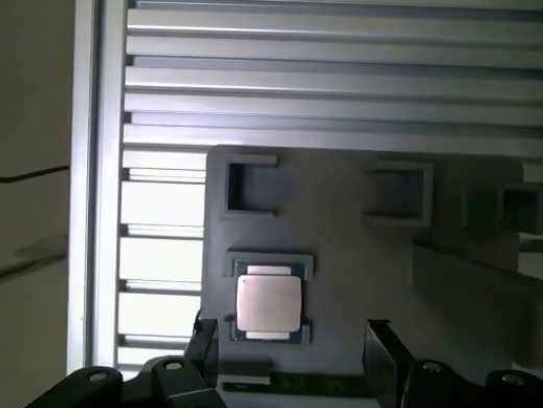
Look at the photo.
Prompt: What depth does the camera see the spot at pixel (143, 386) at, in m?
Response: 0.105 meters.

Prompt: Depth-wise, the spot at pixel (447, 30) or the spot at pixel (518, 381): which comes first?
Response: The spot at pixel (518, 381).

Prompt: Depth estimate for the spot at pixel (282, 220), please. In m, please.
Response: 0.284 meters.

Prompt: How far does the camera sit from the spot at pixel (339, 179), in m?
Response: 0.284 meters.

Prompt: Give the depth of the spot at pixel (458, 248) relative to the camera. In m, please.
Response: 0.287 meters.

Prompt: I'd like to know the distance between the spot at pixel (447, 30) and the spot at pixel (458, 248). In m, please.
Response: 0.150 meters.

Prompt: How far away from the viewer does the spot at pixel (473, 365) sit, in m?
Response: 0.290 meters.

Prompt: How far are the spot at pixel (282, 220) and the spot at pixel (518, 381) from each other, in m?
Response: 0.191 meters.

